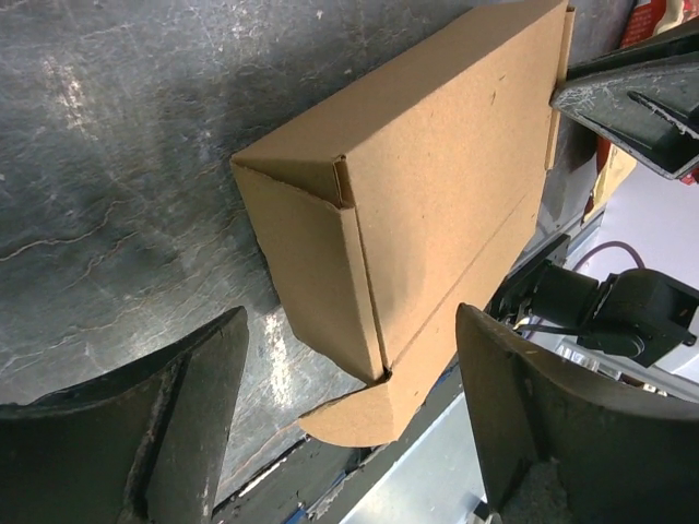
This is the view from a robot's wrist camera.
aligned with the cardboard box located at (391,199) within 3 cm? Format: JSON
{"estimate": false}

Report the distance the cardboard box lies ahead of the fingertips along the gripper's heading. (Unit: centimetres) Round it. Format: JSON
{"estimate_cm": 2}

